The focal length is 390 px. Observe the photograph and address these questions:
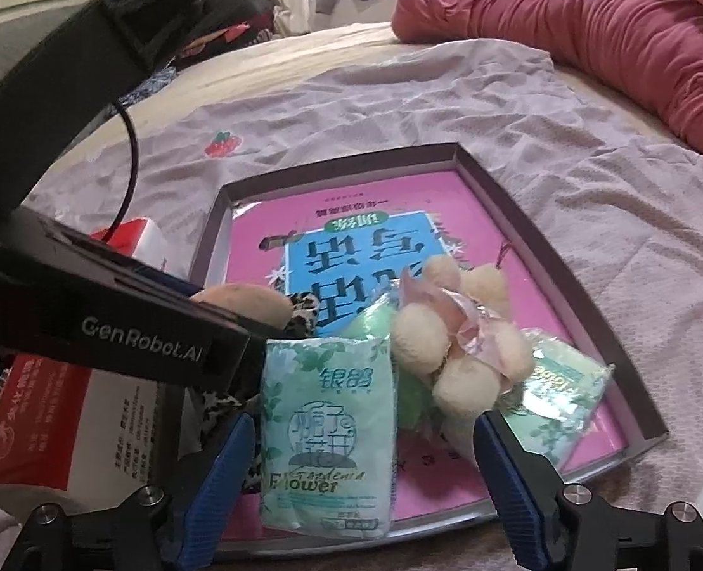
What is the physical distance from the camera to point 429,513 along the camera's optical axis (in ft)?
0.467

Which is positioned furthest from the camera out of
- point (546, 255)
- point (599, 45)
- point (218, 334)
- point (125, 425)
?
point (599, 45)

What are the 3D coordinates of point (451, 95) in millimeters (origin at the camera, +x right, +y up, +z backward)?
(140, 277, -505)

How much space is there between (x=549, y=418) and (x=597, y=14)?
723mm

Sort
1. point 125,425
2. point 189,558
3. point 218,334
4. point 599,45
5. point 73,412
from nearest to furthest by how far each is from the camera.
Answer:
point 189,558
point 218,334
point 73,412
point 125,425
point 599,45

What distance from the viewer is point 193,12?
0.245ft

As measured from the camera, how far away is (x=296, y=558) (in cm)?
13.1

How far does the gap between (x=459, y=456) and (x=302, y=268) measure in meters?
0.170

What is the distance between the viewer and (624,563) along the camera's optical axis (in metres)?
0.054

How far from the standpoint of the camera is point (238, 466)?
9.9 centimetres

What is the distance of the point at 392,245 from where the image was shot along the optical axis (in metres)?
0.281

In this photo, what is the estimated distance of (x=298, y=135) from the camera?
1.566 ft

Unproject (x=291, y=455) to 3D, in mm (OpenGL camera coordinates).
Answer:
(-22, -59, -127)

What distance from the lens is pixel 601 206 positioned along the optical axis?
27.1 centimetres

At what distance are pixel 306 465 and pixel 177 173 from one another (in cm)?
45.0

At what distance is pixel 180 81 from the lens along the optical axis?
4.012 ft

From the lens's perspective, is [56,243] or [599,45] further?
[599,45]

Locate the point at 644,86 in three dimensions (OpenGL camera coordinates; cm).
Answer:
(45.4, 32.7, -42.8)

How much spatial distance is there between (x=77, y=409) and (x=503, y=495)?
15.1 centimetres

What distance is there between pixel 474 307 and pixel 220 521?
0.389 ft

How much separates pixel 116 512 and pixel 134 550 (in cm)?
1.3

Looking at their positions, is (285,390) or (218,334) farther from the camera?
(285,390)
